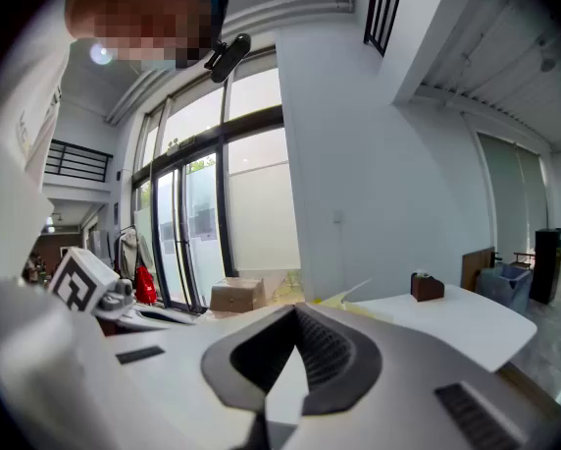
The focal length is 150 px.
Estimate how far the surface at column 259, row 252 lies from the surface at column 182, row 256 in the physical scene. I need it in m. Reply in plain English.
1.2 meters
Please report the distance between the lens and the surface at column 387, row 116. I need it in m. Reply in plain English.
Close to 1.1 meters.
What depth would a depth sensor at the camera report for the surface at column 259, row 252 (m)? Reply in plain English.
Approximately 1.7 meters.
how far the surface at column 387, row 116 from the surface at column 308, row 140
I need it in m. Reply in plain English.
That's roughly 0.9 meters.
